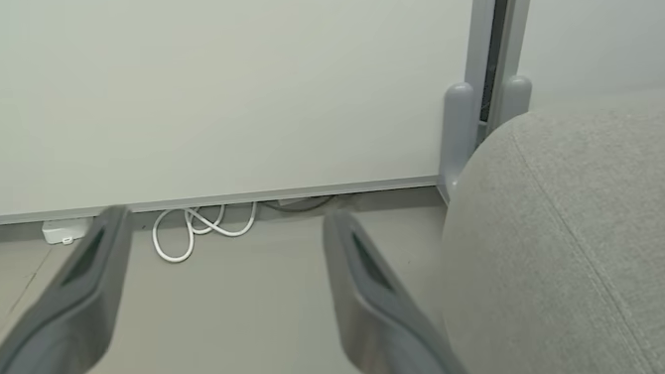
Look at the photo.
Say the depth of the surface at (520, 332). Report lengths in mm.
356 mm
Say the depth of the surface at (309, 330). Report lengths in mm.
701 mm
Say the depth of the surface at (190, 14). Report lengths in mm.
657 mm
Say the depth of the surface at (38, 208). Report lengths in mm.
820 mm
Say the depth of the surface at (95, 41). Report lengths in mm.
660 mm
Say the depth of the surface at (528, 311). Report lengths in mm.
354 mm
